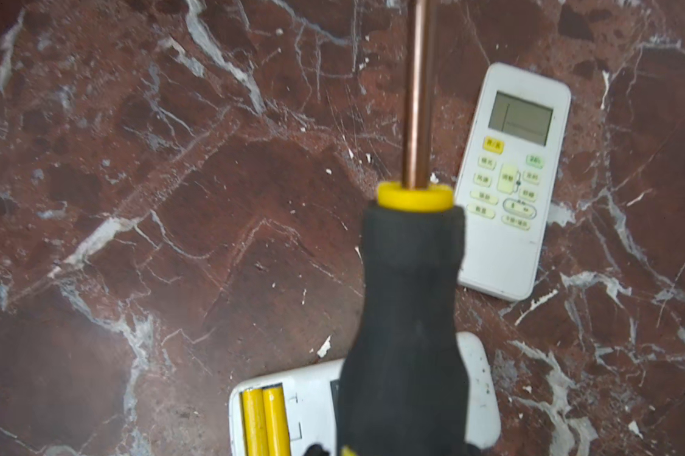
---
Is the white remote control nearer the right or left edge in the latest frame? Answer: right
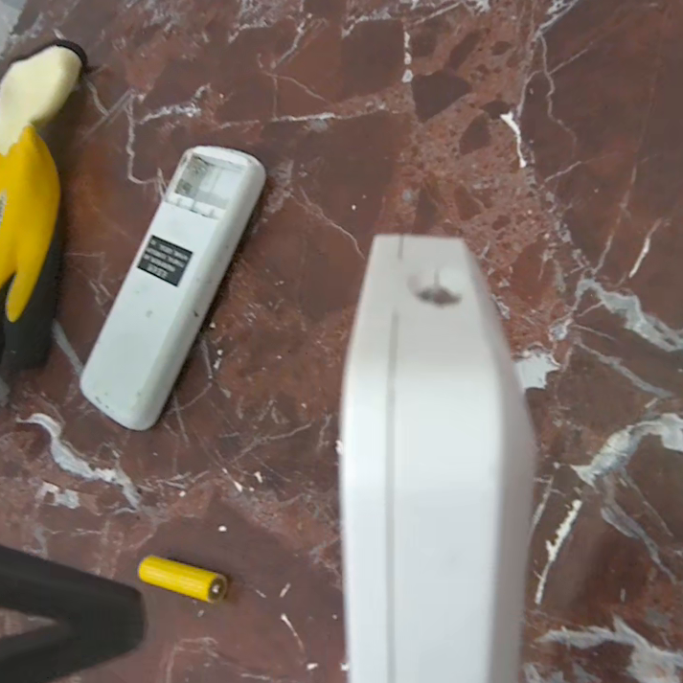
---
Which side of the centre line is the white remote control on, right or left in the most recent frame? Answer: left
